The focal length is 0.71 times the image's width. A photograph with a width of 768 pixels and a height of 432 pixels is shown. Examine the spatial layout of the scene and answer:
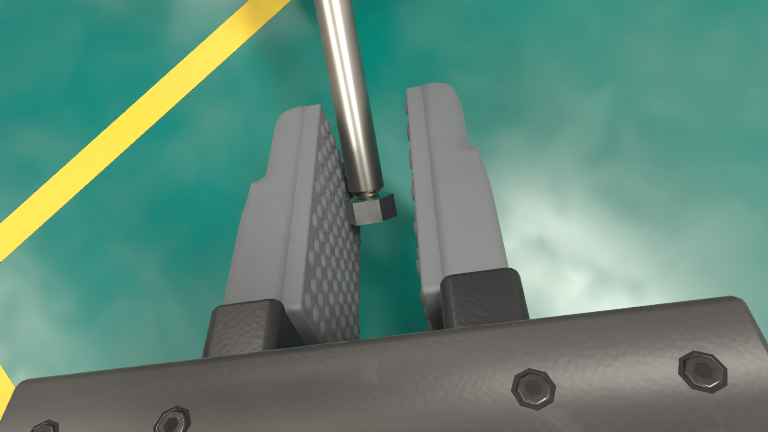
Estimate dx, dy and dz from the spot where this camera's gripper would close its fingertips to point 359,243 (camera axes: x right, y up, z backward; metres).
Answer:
(-0.005, -0.020, -0.004)

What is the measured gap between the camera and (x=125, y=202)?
19.9 centimetres

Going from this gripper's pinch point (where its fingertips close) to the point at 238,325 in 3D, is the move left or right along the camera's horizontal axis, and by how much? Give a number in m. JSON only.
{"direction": "left", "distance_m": 0.021}

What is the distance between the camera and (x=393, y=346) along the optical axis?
0.222ft

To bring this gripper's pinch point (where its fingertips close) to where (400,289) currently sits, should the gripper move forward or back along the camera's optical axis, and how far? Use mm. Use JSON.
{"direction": "forward", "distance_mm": 50}

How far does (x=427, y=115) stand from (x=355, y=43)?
0.024 m

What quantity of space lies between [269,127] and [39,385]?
13.5 centimetres

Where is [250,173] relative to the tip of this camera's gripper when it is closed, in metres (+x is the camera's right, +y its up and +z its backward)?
(-0.047, 0.001, -0.064)

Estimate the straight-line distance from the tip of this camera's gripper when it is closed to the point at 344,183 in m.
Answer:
0.011

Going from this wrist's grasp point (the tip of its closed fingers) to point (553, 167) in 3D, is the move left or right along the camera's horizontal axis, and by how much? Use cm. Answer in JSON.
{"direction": "right", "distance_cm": 5.7}

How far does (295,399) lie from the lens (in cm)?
6.6

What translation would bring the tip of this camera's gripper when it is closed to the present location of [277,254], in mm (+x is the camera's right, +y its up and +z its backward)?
(-17, -20, 41)

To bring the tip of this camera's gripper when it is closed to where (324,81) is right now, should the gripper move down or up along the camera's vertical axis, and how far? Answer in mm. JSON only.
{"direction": "up", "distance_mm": 35}

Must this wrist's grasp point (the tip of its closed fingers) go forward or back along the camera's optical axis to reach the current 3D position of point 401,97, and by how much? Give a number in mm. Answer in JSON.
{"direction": "forward", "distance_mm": 62}

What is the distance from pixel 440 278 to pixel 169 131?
15.4cm

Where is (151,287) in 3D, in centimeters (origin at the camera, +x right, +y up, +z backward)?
(-8.1, -2.5, -19.1)

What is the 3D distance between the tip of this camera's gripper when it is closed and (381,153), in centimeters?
6.0

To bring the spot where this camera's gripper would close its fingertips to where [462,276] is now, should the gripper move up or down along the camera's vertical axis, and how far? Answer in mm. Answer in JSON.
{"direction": "down", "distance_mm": 22}

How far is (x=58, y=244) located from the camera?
19.9cm

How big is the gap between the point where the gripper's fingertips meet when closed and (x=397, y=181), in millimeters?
57
